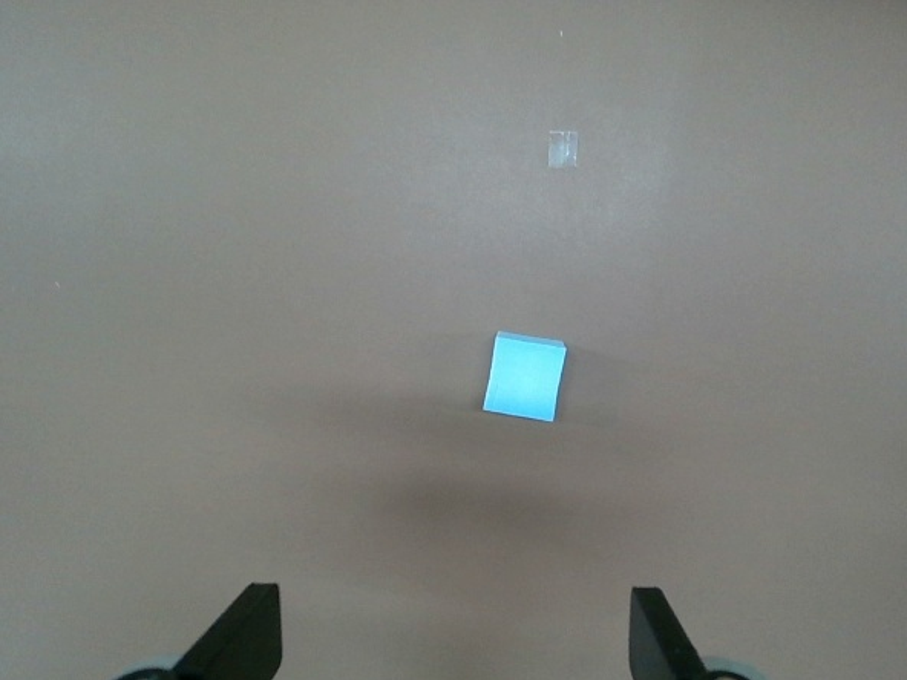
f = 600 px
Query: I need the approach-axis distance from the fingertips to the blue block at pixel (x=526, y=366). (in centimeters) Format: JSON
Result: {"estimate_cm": 33.3}
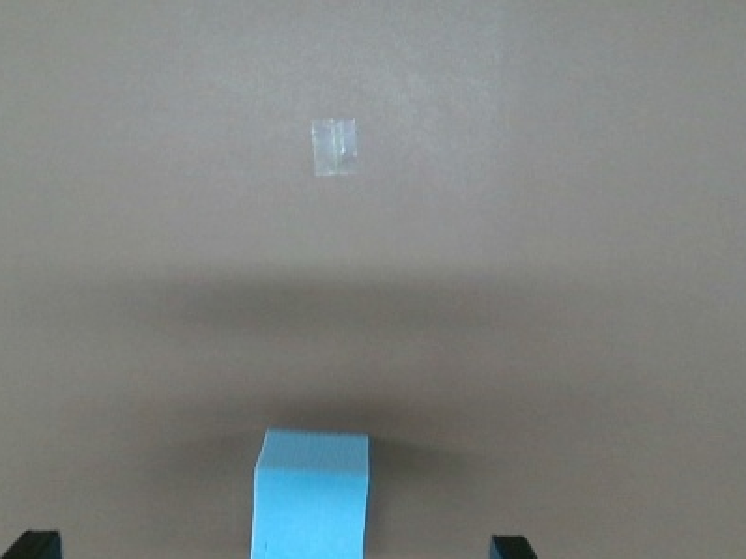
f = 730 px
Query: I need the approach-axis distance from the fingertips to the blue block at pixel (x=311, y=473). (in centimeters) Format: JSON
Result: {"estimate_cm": 18.8}
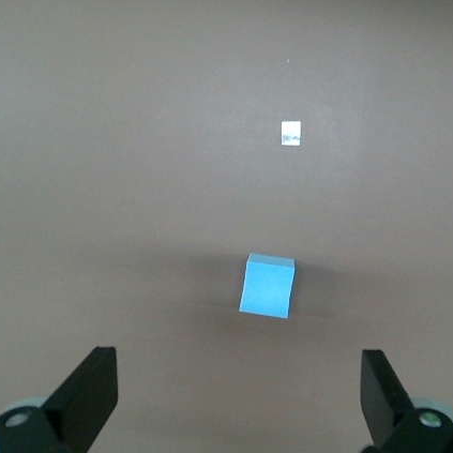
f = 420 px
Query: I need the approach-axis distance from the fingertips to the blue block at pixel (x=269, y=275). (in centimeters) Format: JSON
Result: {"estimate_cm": 32.8}
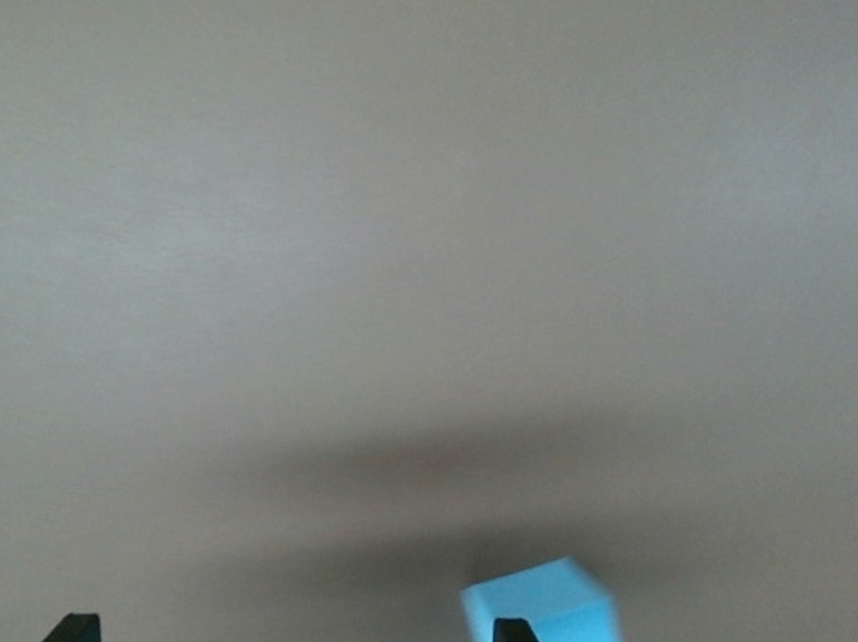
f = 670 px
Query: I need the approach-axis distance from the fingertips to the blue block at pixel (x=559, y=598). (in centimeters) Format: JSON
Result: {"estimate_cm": 17.1}
